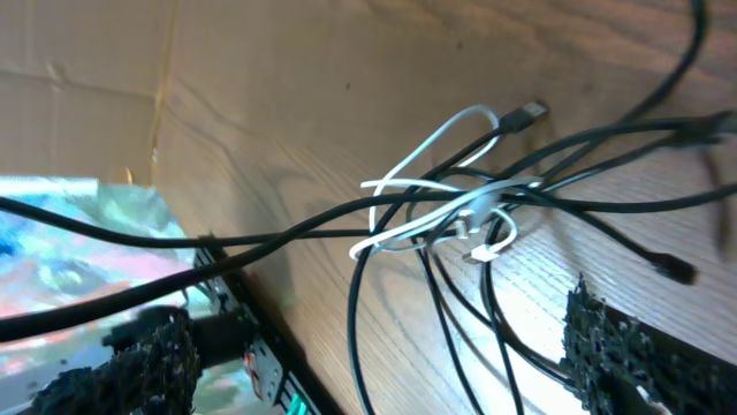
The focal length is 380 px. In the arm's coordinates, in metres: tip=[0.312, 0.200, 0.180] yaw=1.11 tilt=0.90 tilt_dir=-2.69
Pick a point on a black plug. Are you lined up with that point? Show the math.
Black plug: at (671, 266)
Where the gripper would land, going straight down: (584, 279)
Offset right in the image ≈ 0.043 m
Offset up in the image ≈ 0.011 m
Image right, in the arm's axes = (cos(yaw), sin(yaw)) = (cos(1.11), sin(1.11)) = (0.445, 0.896)
Image up, in the arm's axes = (-sin(yaw), cos(yaw)) = (-0.896, 0.445)
Move = offset right × image right + offset up × image up = 0.043 × (0.445, 0.896) + 0.011 × (-0.896, 0.445) = (0.009, 0.043) m
Goal = tip + move = (0.312, 0.200) + (0.009, 0.043) = (0.321, 0.243) m
Length of the move = √(0.009² + 0.043²) = 0.044 m
Lined up (within 0.02 m)? 0.044 ≥ 0.02, so no
